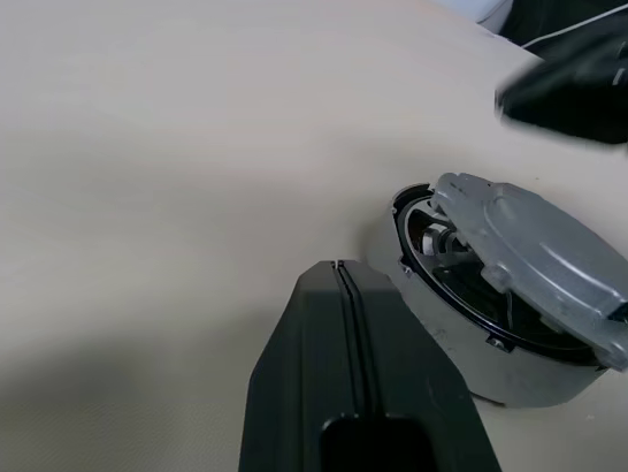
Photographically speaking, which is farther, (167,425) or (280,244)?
(280,244)

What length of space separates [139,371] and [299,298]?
0.061 meters

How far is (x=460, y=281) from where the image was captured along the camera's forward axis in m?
0.137

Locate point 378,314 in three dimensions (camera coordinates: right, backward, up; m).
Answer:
(0.010, -0.072, -0.013)

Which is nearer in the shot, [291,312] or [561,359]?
[291,312]

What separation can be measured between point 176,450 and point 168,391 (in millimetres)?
15

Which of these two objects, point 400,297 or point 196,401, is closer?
point 400,297

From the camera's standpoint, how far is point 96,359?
0.112 m

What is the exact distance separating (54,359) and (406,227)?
115 millimetres

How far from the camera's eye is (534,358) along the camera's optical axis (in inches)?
5.08

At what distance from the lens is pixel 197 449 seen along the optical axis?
10.3 cm

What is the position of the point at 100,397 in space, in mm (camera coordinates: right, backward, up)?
(-51, -106, -39)

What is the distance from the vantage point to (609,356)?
0.115 m

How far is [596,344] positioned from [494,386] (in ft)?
0.110

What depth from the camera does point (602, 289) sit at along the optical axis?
11.6 centimetres

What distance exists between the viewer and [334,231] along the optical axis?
7.15 inches

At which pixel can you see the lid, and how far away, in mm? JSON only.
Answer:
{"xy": [542, 260], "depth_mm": 121}

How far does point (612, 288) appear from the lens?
11.6cm
